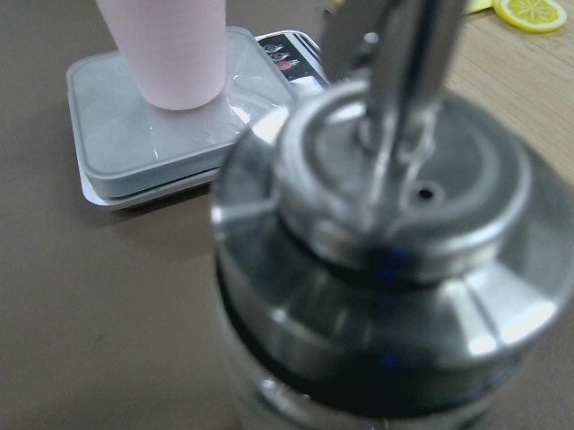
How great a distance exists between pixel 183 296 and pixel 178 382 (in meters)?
0.048

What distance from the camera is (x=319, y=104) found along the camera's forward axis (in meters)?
0.092

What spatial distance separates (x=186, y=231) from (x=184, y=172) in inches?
1.46

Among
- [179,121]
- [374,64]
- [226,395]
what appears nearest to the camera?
[374,64]

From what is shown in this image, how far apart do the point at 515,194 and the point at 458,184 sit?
12mm

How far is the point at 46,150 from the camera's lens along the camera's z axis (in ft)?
1.020

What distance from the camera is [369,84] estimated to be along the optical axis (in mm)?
78

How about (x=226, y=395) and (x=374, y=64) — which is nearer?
(x=374, y=64)

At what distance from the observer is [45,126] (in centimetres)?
32.9

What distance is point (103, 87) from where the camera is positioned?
0.969 feet

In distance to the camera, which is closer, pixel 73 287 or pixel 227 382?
pixel 227 382

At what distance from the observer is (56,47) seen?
0.405m

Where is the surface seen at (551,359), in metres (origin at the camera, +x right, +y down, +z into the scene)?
(0.131, 0.073, 0.205)

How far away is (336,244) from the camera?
0.256 feet

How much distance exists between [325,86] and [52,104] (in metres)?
0.228

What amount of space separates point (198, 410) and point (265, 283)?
141mm

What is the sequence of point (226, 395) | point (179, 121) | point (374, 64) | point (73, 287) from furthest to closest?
point (179, 121), point (73, 287), point (226, 395), point (374, 64)

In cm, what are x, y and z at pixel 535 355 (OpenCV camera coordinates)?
(12.4, 7.1, 20.7)

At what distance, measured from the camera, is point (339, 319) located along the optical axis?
0.080 meters

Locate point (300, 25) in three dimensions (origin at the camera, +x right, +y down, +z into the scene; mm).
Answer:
(12, -191, 421)

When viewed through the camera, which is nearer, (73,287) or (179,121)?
(73,287)

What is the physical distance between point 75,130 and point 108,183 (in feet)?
0.192

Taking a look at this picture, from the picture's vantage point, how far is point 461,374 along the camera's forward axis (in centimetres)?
8.1
